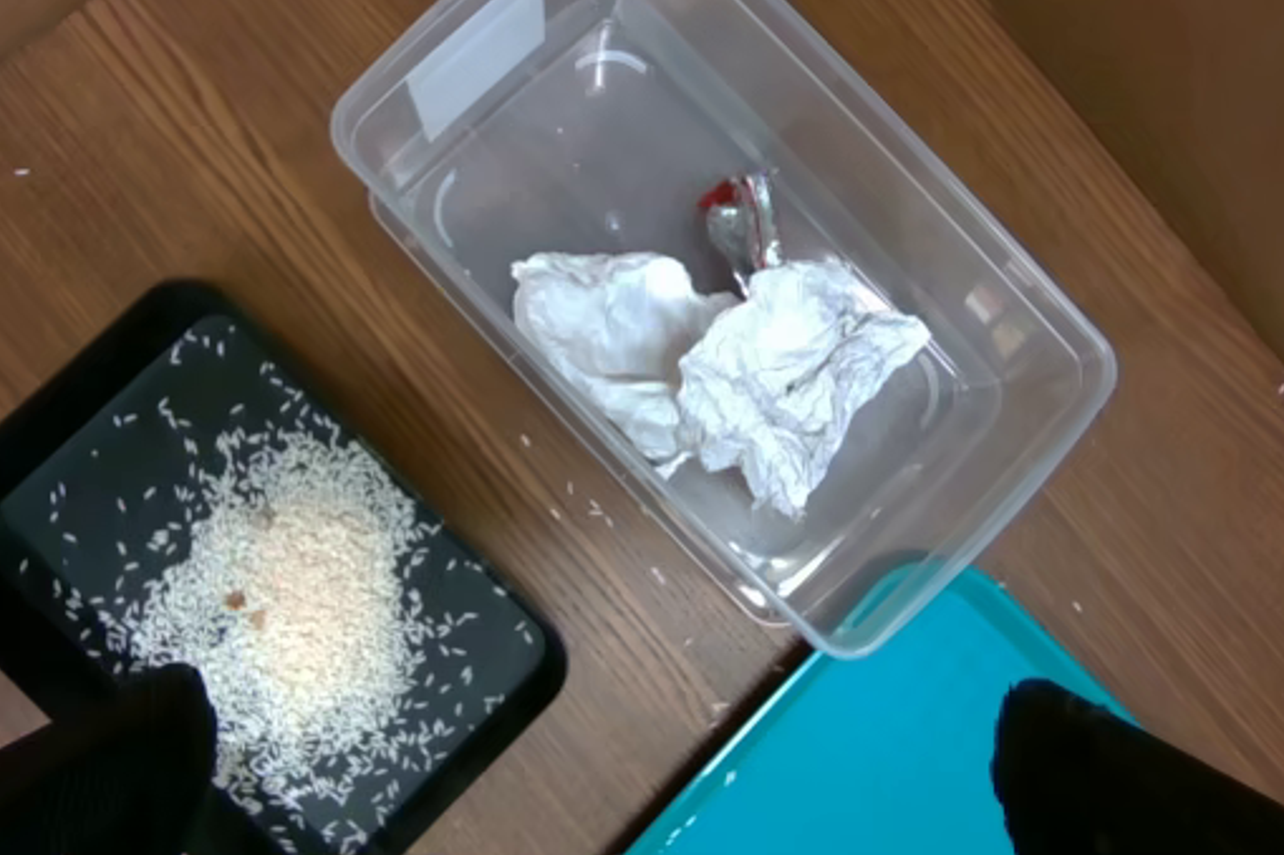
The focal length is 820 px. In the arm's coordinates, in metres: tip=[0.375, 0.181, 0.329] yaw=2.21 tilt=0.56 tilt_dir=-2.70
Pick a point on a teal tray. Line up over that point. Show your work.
Teal tray: pixel (843, 785)
Where the gripper would land: (528, 542)
Gap right in the image ≈ 0.167 m
Gap up in the image ≈ -0.128 m
Image right, in the arm's axes = (cos(yaw), sin(yaw)) = (cos(2.21), sin(2.21)) = (-0.597, 0.803)
Image up, in the arm's axes = (-sin(yaw), cos(yaw)) = (-0.803, -0.597)
Move = gap right * image right + gap up * image up = 0.167 * (-0.597, 0.803) + (-0.128) * (-0.803, -0.597) = (0.003, 0.211) m
Target = tip + move = (0.375, 0.181) + (0.003, 0.211) = (0.378, 0.392) m
Distance to move = sqrt(0.003^2 + 0.211^2) = 0.211 m
Already lined up (within 0.02 m)? 0.211 >= 0.02, so no
